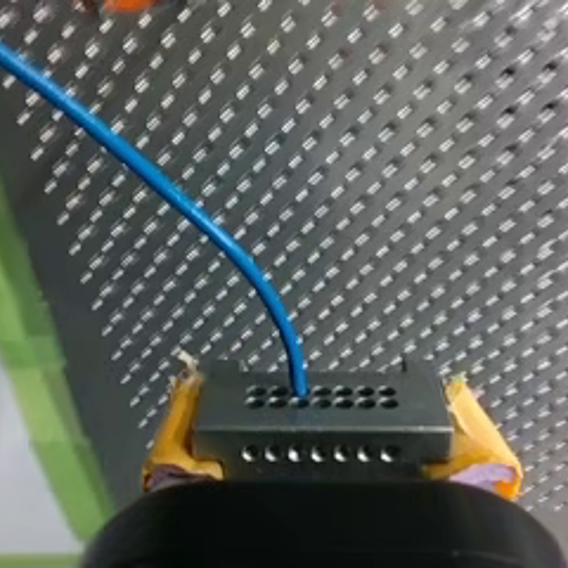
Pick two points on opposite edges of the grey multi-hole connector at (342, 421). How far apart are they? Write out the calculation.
Real size ≈ 4.1 cm
Endpoints: (195, 421), (450, 421)
Size in the image = 450 - 195 = 255 px
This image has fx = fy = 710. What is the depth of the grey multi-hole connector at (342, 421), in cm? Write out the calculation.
Depth = focal length × real size / size in the image = 710 × 4.1 / 255 = 11.4 cm
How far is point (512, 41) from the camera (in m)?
0.342
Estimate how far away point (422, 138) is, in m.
0.370
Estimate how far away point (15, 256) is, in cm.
43.0
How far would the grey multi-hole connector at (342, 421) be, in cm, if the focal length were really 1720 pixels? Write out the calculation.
Depth = focal length × real size / size in the image = 1720 × 4.1 / 255 = 27.7 cm
